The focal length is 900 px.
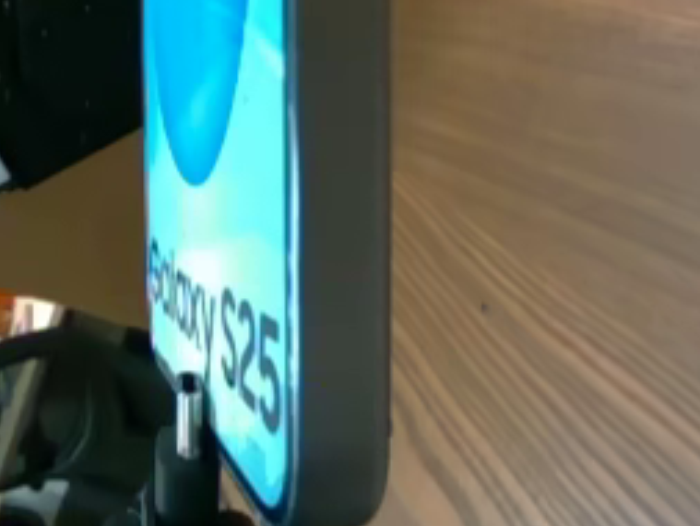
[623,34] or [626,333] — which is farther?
[623,34]

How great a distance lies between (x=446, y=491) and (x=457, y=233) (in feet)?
0.461

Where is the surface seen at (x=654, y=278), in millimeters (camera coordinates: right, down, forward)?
(123, 6, 399)

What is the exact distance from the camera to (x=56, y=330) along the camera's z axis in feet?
6.551

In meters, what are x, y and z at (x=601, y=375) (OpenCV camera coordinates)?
(0.104, 0.047, 0.411)

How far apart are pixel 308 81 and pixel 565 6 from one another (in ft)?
1.494

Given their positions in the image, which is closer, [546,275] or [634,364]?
[634,364]

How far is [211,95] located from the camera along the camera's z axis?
7.9 centimetres

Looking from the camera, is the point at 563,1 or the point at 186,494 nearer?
the point at 186,494

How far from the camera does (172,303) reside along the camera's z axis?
0.104 m

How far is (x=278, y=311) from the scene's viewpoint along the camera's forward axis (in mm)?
65

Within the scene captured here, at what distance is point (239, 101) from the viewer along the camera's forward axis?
0.234ft

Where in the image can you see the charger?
(189,411)

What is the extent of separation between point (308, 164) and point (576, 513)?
376 mm

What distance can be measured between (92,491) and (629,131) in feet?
7.348

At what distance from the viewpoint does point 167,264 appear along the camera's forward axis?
10.7 cm

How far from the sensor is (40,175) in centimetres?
24.7

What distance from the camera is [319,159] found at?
0.199 feet
